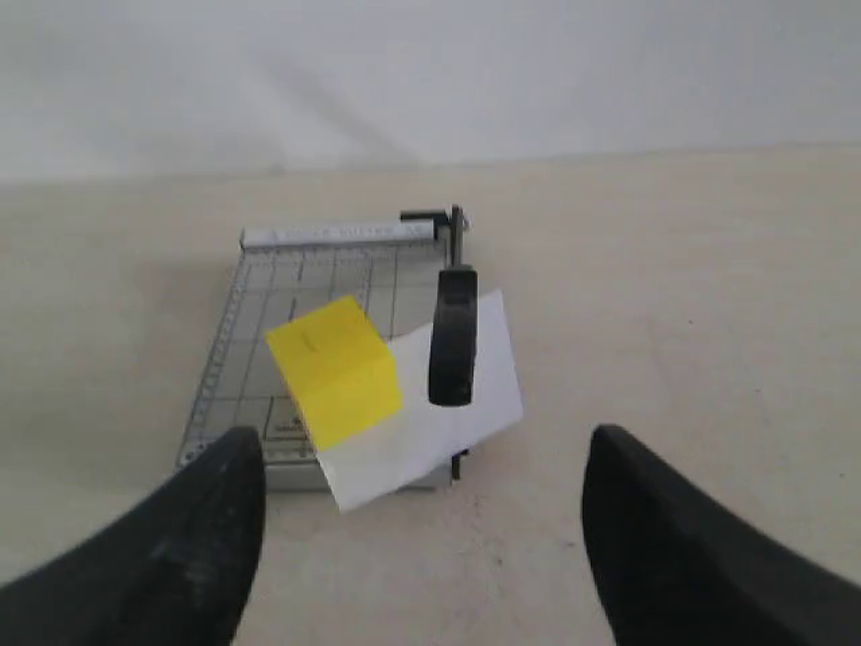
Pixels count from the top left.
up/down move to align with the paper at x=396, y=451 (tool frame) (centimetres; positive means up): -16.7
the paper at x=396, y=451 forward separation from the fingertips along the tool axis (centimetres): 25.6
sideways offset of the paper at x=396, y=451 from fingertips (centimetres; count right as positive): -1.7
